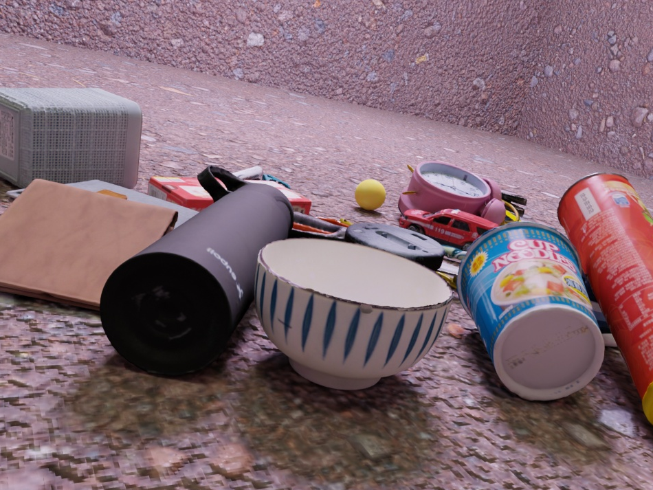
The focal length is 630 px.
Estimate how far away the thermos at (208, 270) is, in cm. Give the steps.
Edge pixels: (245, 181), (137, 366)
Real size across the view ≈ 14.8 cm
Size in the image = sqrt((245 - 137)^2 + (366 - 181)^2) = 214 px
Depth = focal length * real size / size in the image = 630 * 14.8 / 214 = 43.6 cm
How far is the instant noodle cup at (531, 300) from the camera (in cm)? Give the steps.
Edge pixels: (492, 228), (575, 392)
Real size across the view ≈ 12.9 cm
Size in the image = sqrt((575 - 492)^2 + (392 - 228)^2) = 184 px
Depth = focal length * real size / size in the image = 630 * 12.9 / 184 = 44.2 cm
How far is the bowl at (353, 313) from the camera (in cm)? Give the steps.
Edge pixels: (254, 298), (452, 298)
Real size across the view ≈ 11.9 cm
Size in the image = 452 - 254 = 198 px
Depth = focal length * real size / size in the image = 630 * 11.9 / 198 = 37.9 cm
